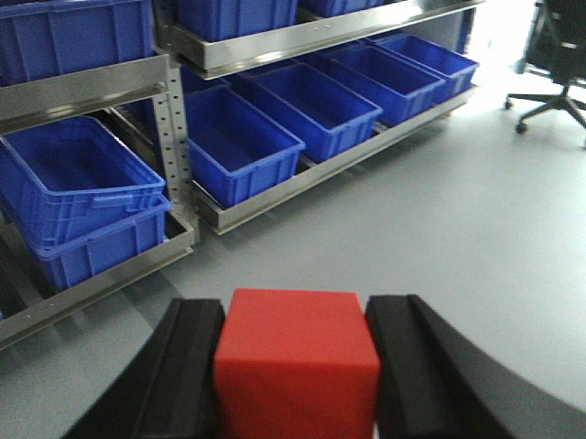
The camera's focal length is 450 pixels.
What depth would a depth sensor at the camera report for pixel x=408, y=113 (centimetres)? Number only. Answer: 211
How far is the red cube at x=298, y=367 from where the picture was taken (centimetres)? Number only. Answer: 9
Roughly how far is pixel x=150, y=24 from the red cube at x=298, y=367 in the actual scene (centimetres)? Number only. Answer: 110
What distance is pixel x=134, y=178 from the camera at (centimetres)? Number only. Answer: 132
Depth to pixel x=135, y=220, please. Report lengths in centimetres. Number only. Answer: 121
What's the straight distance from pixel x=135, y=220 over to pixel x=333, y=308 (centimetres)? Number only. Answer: 118
